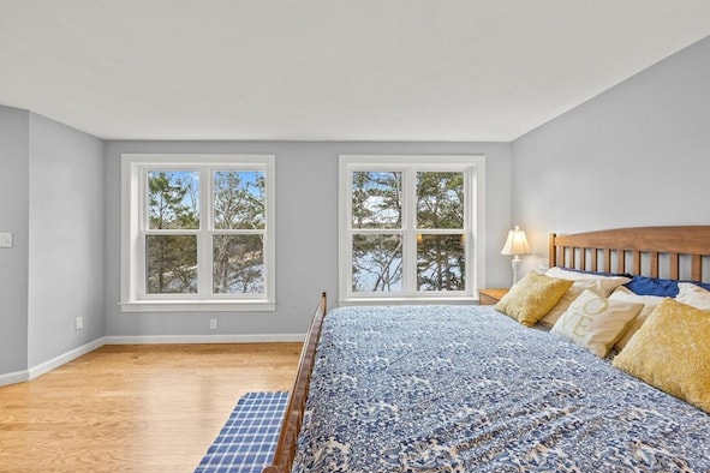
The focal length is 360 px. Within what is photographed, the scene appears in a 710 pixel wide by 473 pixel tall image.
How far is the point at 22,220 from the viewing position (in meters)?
3.13

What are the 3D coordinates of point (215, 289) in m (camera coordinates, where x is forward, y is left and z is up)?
(4.27, 1.64, -0.63)

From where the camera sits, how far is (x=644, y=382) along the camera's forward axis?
5.05ft

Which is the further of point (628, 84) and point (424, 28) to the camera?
point (628, 84)

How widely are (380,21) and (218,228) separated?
318cm

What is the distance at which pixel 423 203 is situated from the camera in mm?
4368

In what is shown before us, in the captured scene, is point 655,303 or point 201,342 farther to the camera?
point 201,342

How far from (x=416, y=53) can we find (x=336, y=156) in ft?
6.87

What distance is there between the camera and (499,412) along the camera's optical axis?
1.29 m

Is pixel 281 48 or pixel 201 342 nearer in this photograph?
pixel 281 48

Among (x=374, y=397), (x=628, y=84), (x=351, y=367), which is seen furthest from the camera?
(x=628, y=84)

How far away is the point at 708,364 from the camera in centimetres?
135

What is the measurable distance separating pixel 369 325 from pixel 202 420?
4.40ft

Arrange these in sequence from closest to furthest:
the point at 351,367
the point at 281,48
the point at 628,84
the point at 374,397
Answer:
the point at 374,397
the point at 351,367
the point at 281,48
the point at 628,84

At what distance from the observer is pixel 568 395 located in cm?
142

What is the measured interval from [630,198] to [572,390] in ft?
5.59

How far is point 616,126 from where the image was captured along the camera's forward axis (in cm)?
260

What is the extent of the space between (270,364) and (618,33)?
11.7 ft

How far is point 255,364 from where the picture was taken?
3.49 metres

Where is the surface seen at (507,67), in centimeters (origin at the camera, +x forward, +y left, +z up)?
(233, -98, 108)

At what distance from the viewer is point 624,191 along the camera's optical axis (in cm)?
254

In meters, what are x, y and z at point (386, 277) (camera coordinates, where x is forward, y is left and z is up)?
(4.34, -0.37, -0.50)

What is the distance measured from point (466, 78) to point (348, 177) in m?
1.94
